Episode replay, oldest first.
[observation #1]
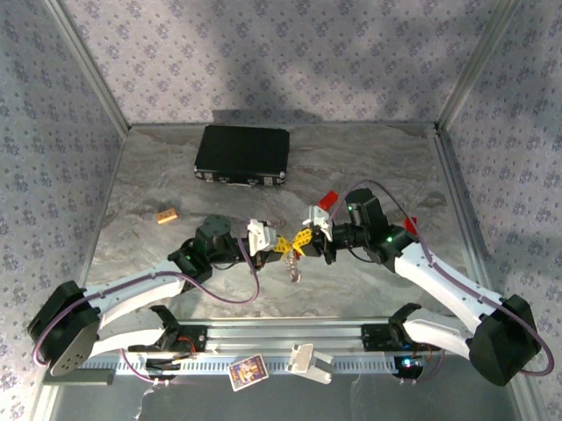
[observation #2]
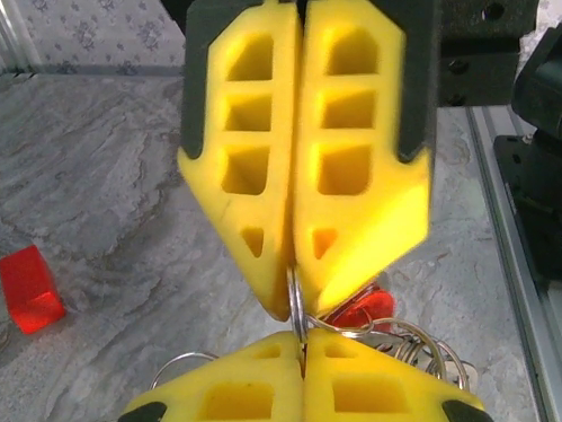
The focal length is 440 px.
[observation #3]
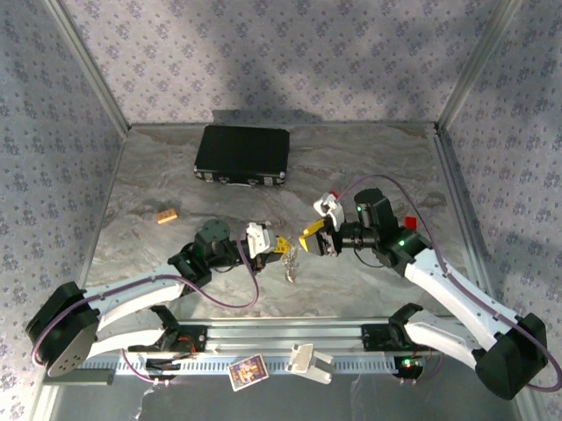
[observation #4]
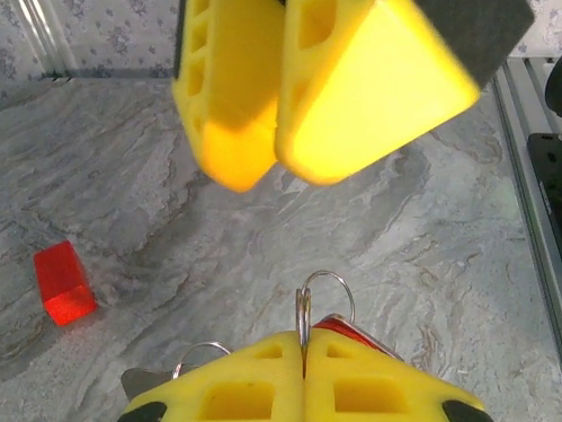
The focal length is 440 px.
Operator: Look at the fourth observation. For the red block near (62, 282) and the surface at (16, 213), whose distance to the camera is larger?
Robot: The surface at (16, 213).
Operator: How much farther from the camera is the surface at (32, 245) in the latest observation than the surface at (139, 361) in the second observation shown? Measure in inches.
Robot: 4.2 inches.
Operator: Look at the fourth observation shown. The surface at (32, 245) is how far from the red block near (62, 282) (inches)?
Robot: 4.2 inches.
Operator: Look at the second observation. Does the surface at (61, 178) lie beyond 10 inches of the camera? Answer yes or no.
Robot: Yes.
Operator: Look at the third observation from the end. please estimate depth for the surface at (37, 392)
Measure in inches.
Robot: 11.8 inches.
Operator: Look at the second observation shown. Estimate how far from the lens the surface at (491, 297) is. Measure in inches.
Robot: 12.8 inches.
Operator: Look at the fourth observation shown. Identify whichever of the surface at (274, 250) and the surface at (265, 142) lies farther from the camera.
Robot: The surface at (274, 250).
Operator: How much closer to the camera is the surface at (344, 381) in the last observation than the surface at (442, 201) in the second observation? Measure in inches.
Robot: 13.2 inches.
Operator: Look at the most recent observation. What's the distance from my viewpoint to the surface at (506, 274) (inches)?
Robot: 13.0 inches.
